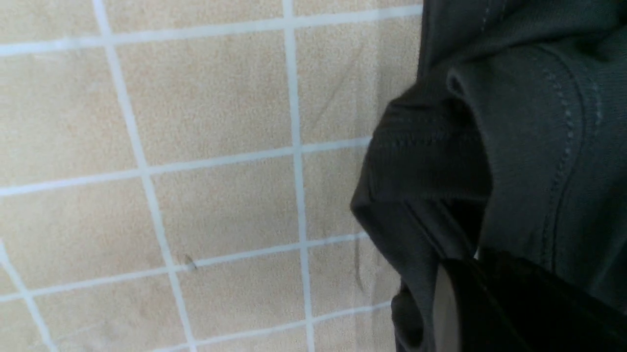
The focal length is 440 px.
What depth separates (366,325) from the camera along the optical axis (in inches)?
7.62

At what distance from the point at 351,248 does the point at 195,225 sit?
60mm

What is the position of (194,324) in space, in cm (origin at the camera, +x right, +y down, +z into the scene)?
(-4.6, 5.5, 17.1)

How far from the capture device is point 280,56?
12.7 cm

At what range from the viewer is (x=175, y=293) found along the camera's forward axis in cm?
16.1

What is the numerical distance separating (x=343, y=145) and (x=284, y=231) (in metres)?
0.038

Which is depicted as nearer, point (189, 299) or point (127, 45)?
point (127, 45)

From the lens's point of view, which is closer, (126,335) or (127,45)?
(127,45)

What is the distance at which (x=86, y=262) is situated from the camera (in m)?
0.146

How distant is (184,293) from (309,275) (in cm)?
4.7

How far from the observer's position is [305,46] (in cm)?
12.8

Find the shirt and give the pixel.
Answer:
[539,122]

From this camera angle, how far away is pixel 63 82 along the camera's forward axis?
11.7 cm

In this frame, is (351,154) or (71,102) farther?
(351,154)

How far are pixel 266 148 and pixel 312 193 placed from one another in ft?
0.079

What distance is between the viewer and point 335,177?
154 millimetres

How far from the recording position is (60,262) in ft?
0.471

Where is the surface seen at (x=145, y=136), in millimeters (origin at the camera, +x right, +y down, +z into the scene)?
(-49, -13, 129)
